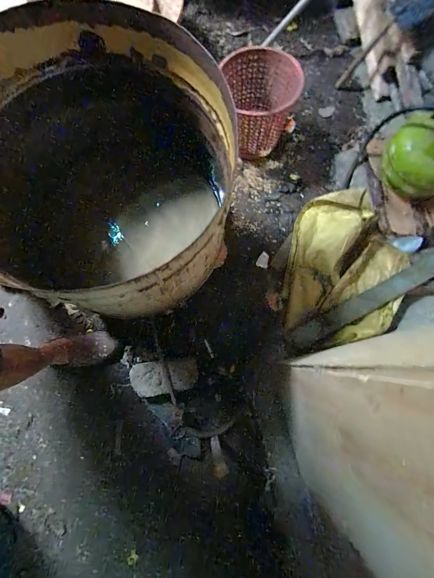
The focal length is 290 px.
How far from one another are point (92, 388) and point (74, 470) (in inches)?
10.69

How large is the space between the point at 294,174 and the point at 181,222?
0.553 meters

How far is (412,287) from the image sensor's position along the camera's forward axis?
3.406 feet

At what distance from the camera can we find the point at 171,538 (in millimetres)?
918

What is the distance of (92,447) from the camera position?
1.018 meters

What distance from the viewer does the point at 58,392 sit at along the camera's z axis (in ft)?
3.395

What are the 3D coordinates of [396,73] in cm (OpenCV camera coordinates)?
(72.2, -86.7, 116.3)

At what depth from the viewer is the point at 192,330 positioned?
1098 millimetres

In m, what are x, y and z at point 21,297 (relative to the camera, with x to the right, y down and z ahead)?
(-0.745, 0.032, 1.103)

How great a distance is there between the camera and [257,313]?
110.4 cm

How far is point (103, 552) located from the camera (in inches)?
35.25

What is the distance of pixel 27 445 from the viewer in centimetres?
99.6

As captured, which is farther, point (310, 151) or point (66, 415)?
point (310, 151)

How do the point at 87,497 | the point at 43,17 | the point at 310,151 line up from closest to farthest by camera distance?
the point at 43,17, the point at 87,497, the point at 310,151

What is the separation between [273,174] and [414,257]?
2.054 feet

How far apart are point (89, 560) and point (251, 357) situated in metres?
0.789

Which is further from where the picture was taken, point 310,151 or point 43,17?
point 310,151

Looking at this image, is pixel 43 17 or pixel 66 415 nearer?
pixel 43 17

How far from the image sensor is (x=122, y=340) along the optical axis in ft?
3.461

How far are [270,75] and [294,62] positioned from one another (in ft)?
0.284

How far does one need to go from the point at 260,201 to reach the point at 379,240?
1.517 ft

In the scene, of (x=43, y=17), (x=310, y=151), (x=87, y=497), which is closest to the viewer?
(x=43, y=17)

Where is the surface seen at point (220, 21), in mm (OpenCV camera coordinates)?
(15, -1284, 1391)
